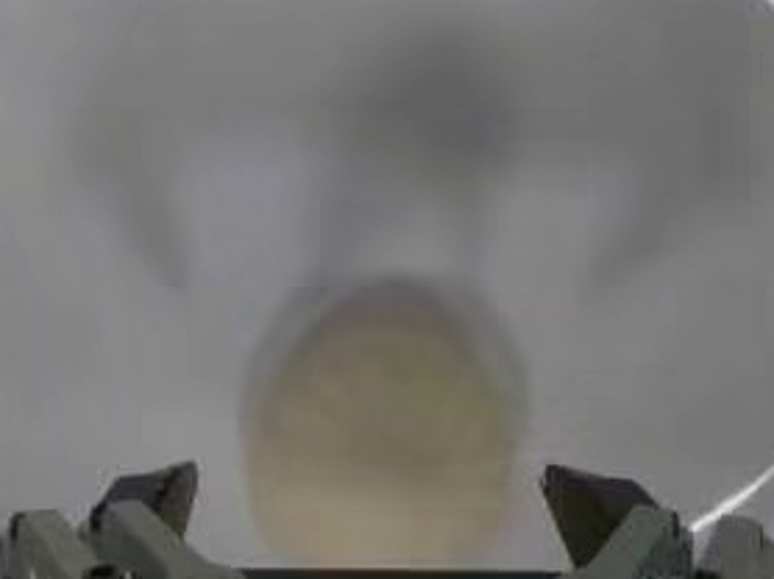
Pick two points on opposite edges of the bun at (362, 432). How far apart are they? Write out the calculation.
Physical span ~ 8.3 cm
Endpoints: (249, 432), (510, 432)
Span in the image = 510 - 249 = 261 px
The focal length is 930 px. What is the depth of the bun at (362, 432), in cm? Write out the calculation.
Depth = focal length * physical span / span in the image = 930 * 8.3 / 261 = 29.6 cm
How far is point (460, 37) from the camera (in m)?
0.29
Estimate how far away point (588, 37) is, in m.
0.29
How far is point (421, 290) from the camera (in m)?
0.29
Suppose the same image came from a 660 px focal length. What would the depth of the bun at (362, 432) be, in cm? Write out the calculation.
Depth = focal length * physical span / span in the image = 660 * 8.3 / 261 = 21.0 cm
